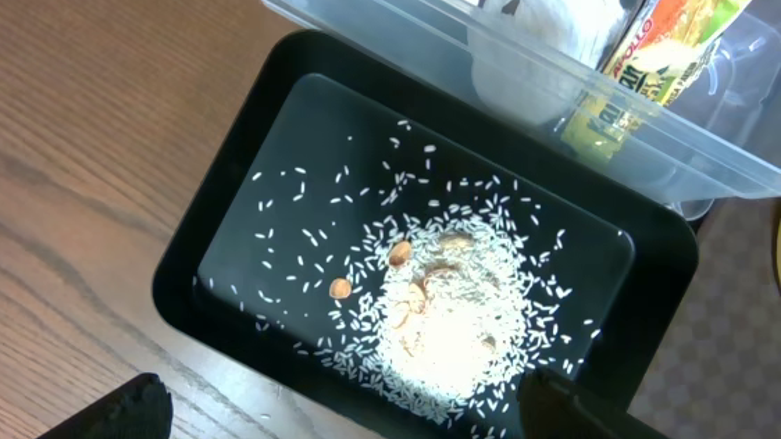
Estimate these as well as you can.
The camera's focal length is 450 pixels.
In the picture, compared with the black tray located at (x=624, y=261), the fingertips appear lower.
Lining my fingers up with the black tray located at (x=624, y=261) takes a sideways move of 18.5cm to the right.
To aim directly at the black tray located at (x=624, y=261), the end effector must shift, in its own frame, down.
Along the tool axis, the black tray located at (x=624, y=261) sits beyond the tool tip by 18.4cm.
